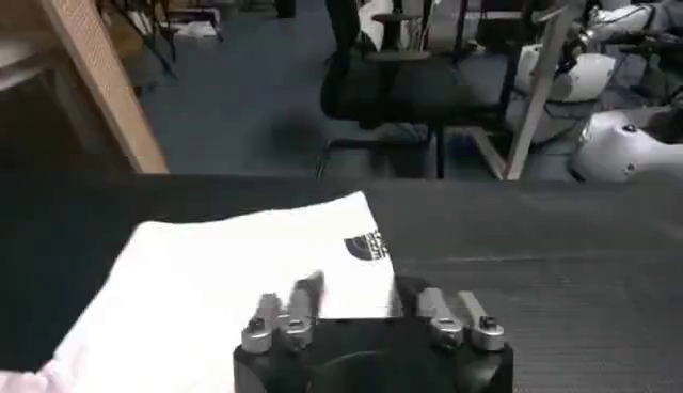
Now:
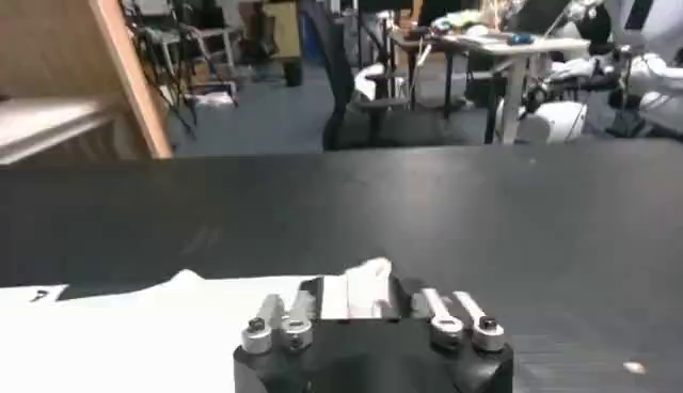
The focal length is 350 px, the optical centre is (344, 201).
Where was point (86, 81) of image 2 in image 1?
[12, 9]
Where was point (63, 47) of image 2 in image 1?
out of view
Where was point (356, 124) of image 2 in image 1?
[364, 75]
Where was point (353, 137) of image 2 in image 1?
[358, 94]
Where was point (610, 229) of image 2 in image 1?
out of view
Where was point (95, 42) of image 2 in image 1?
out of view
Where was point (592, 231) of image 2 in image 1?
out of view
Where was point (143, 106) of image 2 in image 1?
[89, 52]
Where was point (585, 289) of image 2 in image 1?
out of view
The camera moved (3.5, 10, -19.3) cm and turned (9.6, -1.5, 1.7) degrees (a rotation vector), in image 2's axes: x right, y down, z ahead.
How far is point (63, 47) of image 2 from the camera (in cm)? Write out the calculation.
Match in image 1: out of view, so can't triangulate
Depth by eye ≈ 115.9 cm
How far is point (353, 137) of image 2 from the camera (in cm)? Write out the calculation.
Match in image 1: (358, 94)
Lens distortion: small
Corrected for the turn = (358, 94) rotated by (-9.6, 1.5, -1.7) degrees = (364, 155)
Disparity in y = 155 - 137 = 18 px
Pixels from centre = 155 - 201 = -46 px
Depth = (focal length × move down - pixels from centre × move ahead) / disparity = (350 × 10 - (-46) × (-19.3)) / 18 = (3500 - 887.8) / 18 = 2612.2 / 18 = 145.1 cm
